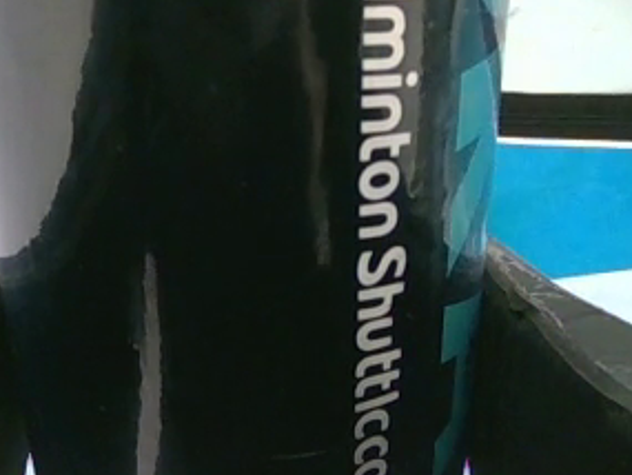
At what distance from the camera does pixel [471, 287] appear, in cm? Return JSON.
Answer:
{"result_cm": 10.9}
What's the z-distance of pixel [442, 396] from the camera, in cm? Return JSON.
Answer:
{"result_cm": 11.1}
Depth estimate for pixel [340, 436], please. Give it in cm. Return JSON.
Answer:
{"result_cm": 10.2}
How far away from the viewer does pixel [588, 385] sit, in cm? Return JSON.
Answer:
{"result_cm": 8.4}
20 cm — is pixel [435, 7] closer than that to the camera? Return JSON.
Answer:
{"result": true}
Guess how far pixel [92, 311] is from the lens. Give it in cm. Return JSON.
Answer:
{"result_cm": 9.6}
